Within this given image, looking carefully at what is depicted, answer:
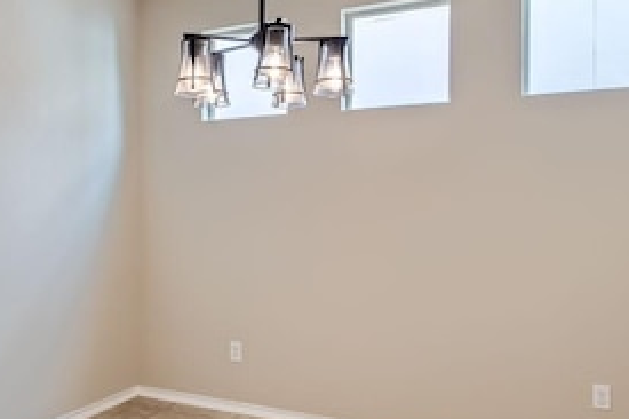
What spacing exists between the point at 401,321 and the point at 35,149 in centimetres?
221

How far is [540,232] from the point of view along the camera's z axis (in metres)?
3.62

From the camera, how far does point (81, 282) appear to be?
3859 millimetres

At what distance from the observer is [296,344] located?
13.4 ft

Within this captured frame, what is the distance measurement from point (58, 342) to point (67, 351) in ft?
0.35

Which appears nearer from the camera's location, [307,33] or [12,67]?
[12,67]

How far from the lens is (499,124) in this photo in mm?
3669

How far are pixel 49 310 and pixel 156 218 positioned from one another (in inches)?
41.5

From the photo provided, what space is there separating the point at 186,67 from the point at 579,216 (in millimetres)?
2143

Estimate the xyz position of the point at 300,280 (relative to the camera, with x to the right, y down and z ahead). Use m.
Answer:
(-0.11, 0.42, 4.06)

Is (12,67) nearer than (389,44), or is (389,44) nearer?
(12,67)

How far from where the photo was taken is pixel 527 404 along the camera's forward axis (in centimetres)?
366

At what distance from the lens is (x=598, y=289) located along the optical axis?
3552 millimetres

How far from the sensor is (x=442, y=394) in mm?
3798

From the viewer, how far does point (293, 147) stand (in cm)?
404

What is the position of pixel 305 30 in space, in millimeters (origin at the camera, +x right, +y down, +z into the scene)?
(-77, -1050, 4020)

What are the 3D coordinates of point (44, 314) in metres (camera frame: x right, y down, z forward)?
(-1.51, 0.60, 3.55)

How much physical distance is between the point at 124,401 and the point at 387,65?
8.66 feet

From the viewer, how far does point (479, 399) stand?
12.3 feet

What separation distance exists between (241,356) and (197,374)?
14.0 inches
